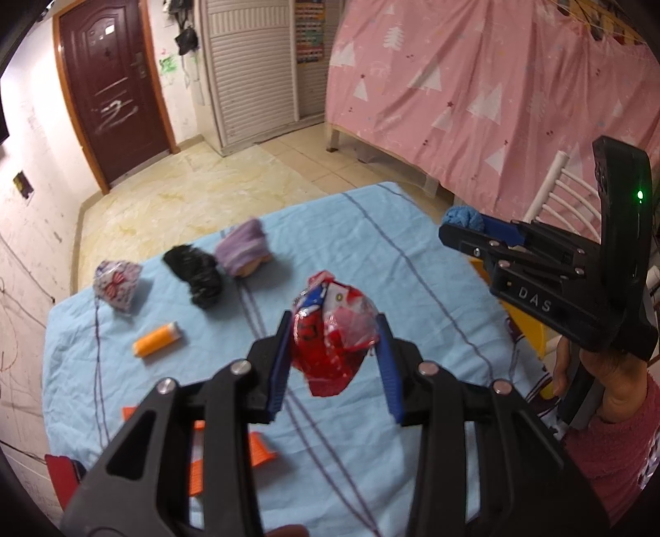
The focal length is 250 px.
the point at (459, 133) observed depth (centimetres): 108
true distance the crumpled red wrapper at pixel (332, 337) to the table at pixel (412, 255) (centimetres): 20
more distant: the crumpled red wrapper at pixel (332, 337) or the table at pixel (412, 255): table
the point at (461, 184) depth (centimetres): 117
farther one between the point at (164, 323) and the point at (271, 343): point at (164, 323)
